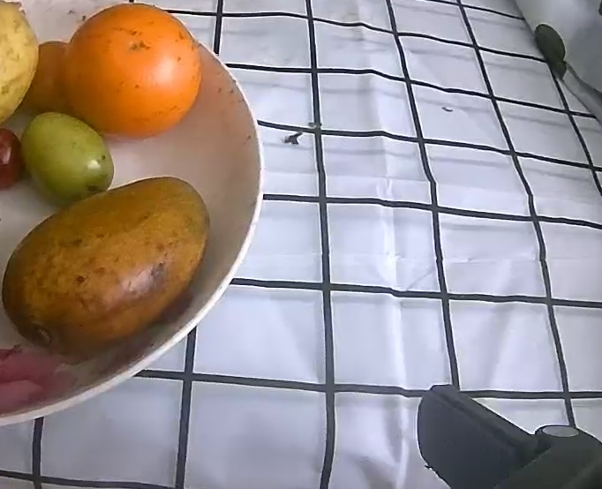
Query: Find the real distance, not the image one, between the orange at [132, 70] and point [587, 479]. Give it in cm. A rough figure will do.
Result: Just about 19 centimetres.
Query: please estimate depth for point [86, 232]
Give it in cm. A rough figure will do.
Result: I'd say 18 centimetres.
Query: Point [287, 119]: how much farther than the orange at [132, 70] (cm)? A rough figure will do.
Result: Just about 6 centimetres.
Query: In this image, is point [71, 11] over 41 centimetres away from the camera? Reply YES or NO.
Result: NO
